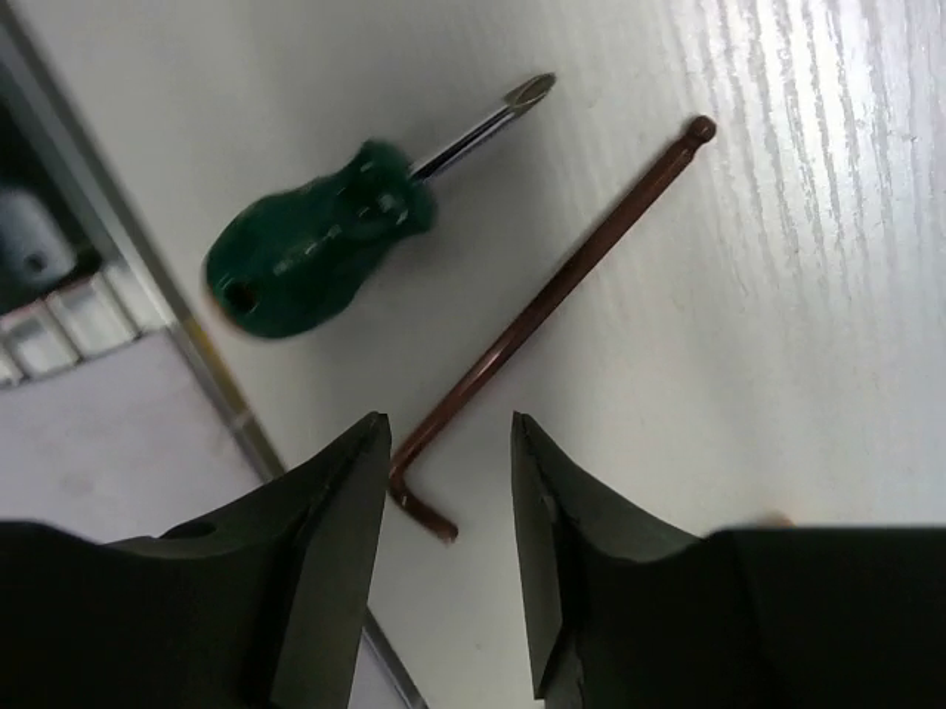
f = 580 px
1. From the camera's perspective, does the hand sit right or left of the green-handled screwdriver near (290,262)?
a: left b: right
b
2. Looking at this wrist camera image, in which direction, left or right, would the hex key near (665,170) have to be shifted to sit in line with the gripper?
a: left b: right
a
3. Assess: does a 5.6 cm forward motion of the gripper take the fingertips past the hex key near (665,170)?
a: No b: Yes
b
